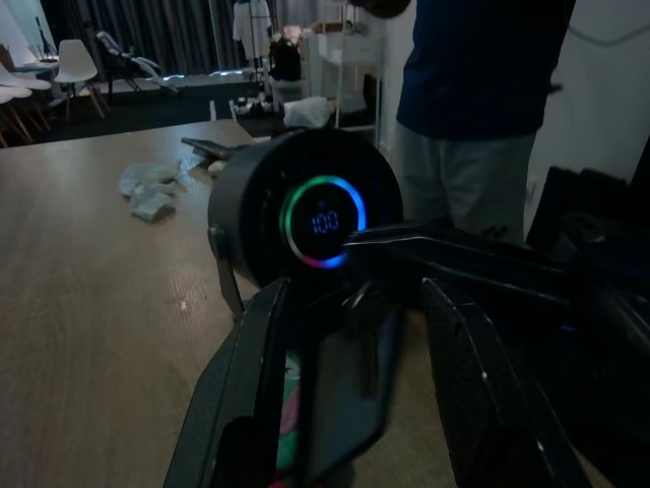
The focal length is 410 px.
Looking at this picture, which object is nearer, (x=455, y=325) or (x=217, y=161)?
(x=455, y=325)

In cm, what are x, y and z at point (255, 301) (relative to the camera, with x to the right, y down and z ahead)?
(-1.7, 1.3, 9.8)

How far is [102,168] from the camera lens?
0.81m

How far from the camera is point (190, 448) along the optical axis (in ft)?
0.21

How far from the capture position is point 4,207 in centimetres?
66.9

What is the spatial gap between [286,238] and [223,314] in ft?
0.50

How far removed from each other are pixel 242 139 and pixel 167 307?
578 mm

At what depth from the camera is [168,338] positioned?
1.282 feet

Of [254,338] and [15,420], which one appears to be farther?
[15,420]

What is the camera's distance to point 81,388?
1.125 ft

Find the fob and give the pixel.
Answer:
[345,381]

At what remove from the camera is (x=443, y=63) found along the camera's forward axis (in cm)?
86.5

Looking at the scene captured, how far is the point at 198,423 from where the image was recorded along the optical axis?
0.07 meters

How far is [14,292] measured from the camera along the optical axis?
465 millimetres

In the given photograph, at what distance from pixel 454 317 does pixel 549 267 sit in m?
0.06

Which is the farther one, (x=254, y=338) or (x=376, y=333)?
(x=376, y=333)

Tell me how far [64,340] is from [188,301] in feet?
0.39

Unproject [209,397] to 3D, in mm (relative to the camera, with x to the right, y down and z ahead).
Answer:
(-21, 26, 71)
